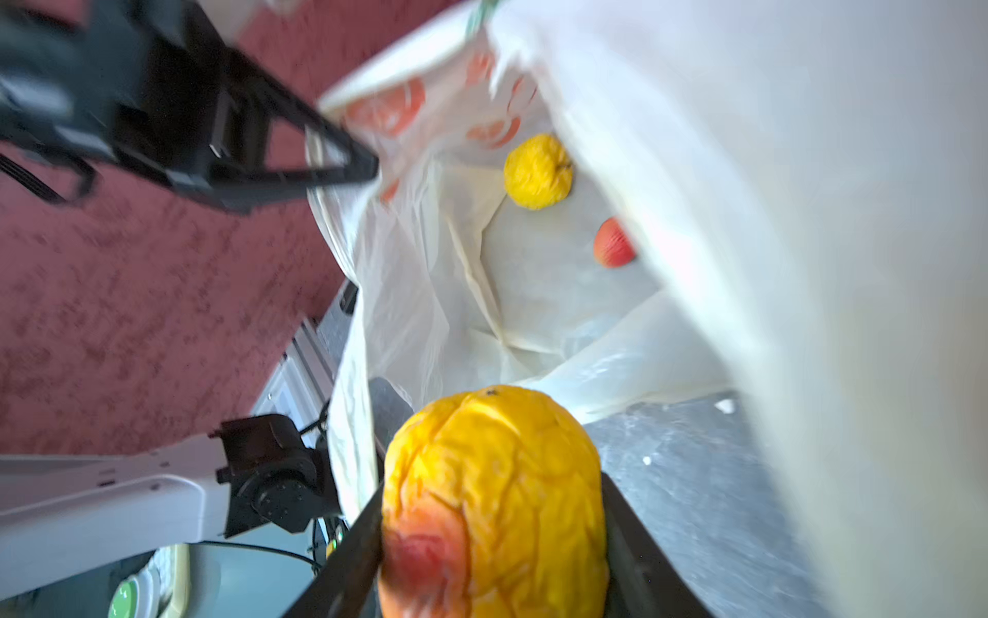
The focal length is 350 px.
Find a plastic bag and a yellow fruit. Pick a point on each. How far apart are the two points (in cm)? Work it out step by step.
Plastic bag: at (489, 301), depth ≈ 37.2 cm
Yellow fruit: at (492, 529), depth ≈ 6.6 cm
Offset in the image plane ≈ 4.1 cm
Depth offset = 37.2 - 6.6 = 30.6 cm
Total distance = sqrt(offset in the image plane^2 + depth offset^2) = sqrt(4.1^2 + 30.6^2) = 30.9 cm
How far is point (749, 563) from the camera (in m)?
0.204
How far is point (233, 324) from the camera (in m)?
0.539
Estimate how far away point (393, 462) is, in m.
0.078
